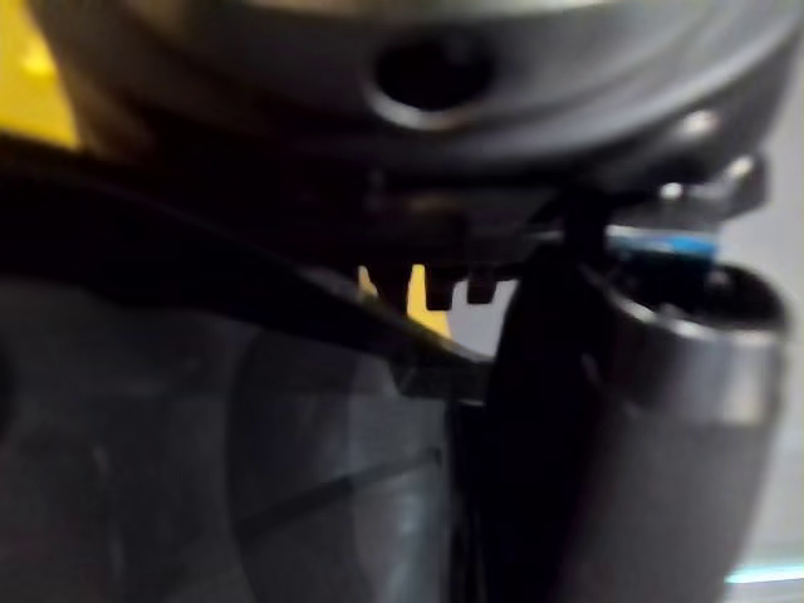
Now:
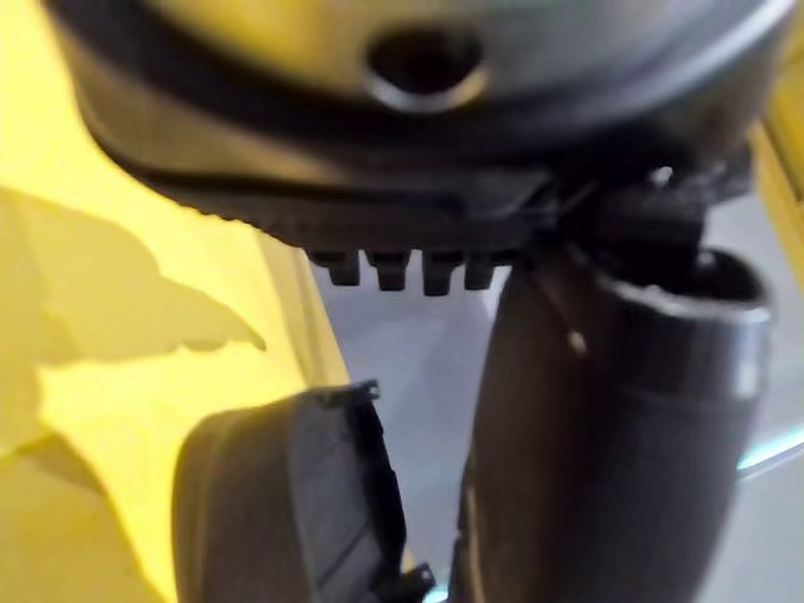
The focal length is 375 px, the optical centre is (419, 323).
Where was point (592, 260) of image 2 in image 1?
on the gripper
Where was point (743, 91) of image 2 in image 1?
on the gripper
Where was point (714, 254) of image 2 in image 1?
on the gripper
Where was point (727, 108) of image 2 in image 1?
on the gripper
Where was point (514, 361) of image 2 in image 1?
on the gripper
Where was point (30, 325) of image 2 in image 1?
out of view
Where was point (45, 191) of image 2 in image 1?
out of view
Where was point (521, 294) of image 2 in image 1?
on the gripper
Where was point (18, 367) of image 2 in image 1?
out of view
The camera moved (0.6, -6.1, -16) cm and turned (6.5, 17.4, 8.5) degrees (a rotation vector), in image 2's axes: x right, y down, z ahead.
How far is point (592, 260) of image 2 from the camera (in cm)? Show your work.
Same point in image 1: it moves with the camera, so can't triangulate
Depth ≈ 5.0 cm
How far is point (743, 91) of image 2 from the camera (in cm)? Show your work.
Same point in image 1: it moves with the camera, so can't triangulate
Depth ≈ 4.3 cm
